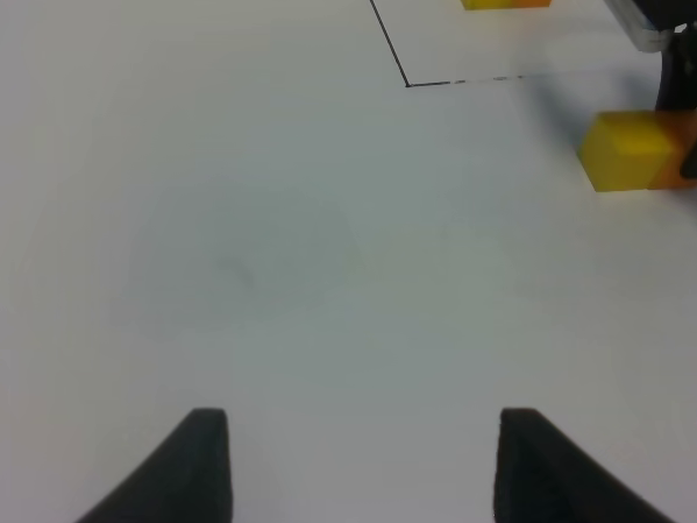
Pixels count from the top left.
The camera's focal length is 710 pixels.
In this picture, how far from the camera is the surface at (108, 190), in millimeters? 461 millimetres
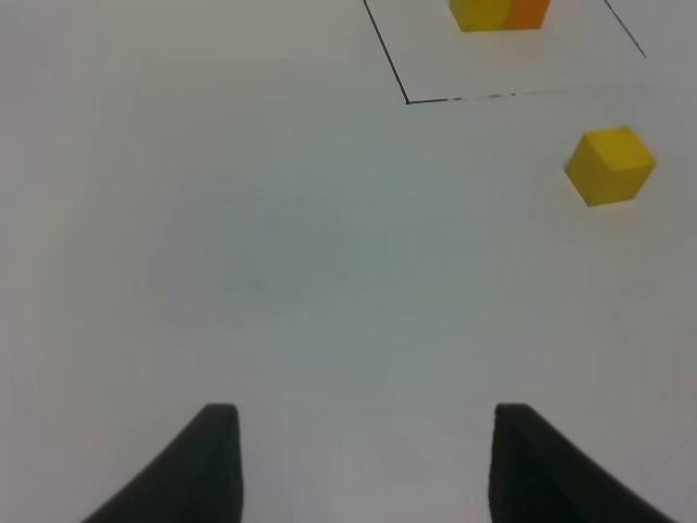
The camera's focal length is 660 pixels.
In this picture, how far from the camera is the yellow cube located at (610, 163), in millimeters? 460 millimetres
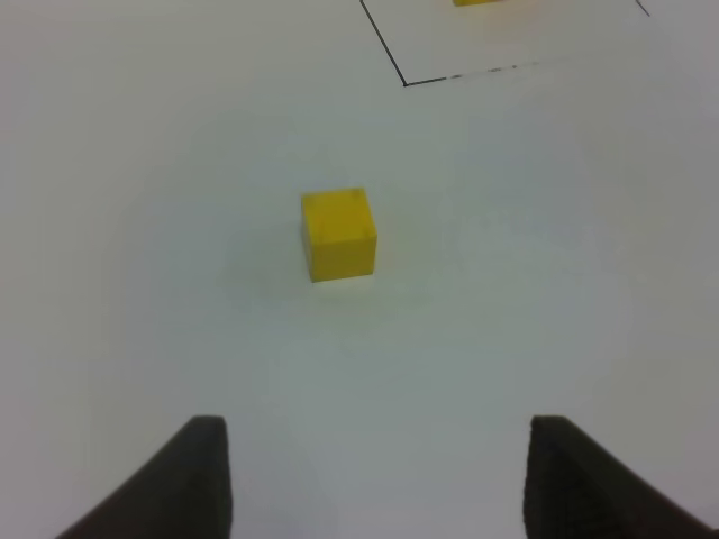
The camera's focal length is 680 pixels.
In this picture, how far from the camera is the yellow cube located at (338, 235), in millimeters? 396 millimetres
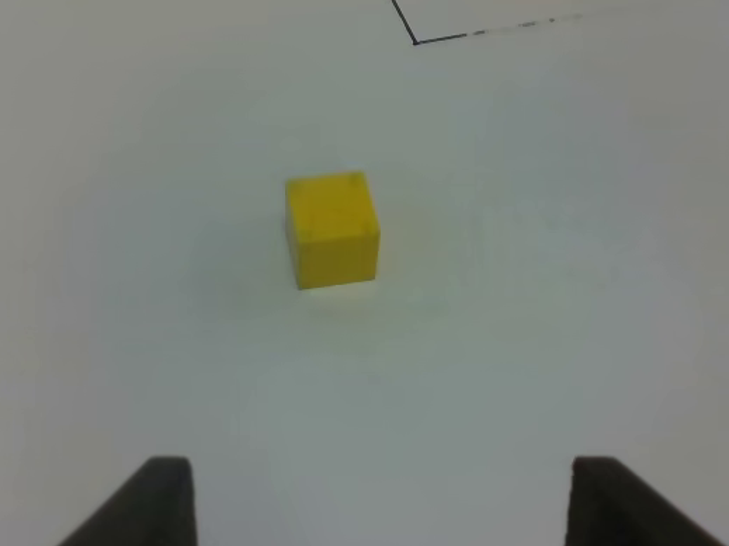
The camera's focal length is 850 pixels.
In this picture, how far from the camera is the surface at (205, 372), in millimeters? 400 millimetres
